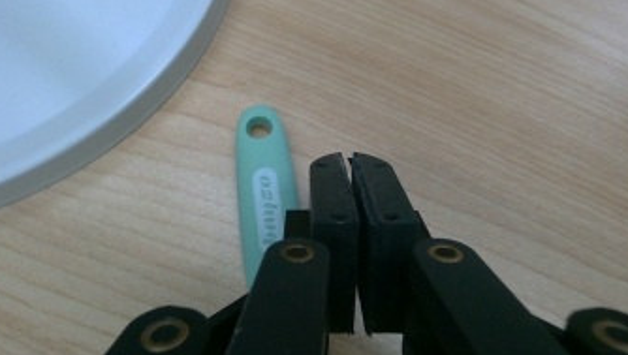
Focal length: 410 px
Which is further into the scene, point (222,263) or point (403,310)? Point (222,263)
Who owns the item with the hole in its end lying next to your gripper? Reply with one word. Unknown
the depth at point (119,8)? About 13 centimetres
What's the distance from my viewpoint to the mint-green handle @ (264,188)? About 12 centimetres
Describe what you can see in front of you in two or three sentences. My black gripper jaws are in the foreground, closed together over a pale wood-grain surface. Beside them lies a mint-green handle with a hole near its end and a pale label with lettering, partly hidden by the gripper. Part of a pale, round-edged object, possibly a plate or tray, is visible in the upper left corner.
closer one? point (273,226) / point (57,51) Point (273,226)
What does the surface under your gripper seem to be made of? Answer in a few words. Light wood or wood-look laminate.
